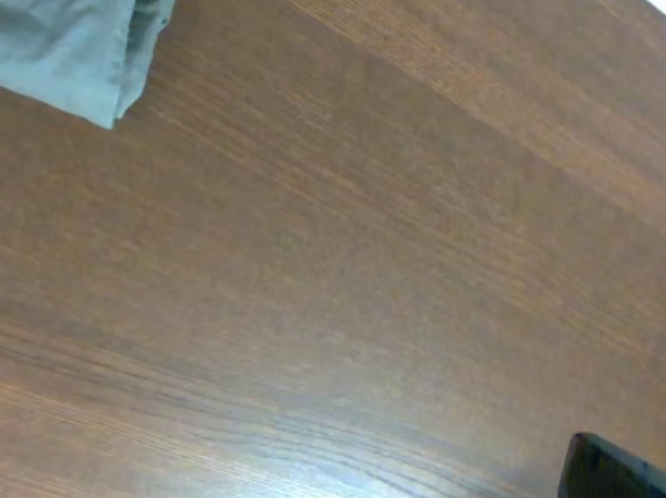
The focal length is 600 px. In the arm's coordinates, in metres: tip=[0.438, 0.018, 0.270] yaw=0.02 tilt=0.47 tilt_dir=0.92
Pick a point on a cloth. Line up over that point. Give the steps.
Cloth: pixel (30, 0)
Where the gripper would land: (134, 269)
Error right in the picture: about -0.054 m
Error up in the picture: about 0.142 m
Picture right, in the arm's axes = (cos(yaw), sin(yaw)) = (cos(0.02), sin(0.02)) = (1.000, 0.020)
Picture up, in the arm's axes = (-sin(yaw), cos(yaw)) = (-0.020, 1.000)
Move = error right * picture right + error up * picture up = -0.054 * (1.000, 0.020) + 0.142 * (-0.020, 1.000) = (-0.057, 0.141) m
New position = tip + move = (0.438, 0.018) + (-0.057, 0.141) = (0.381, 0.159) m
Length of the move = sqrt((-0.057)^2 + 0.141^2) = 0.152 m
Already lined up (within 0.02 m)? 0.152 >= 0.02, so no
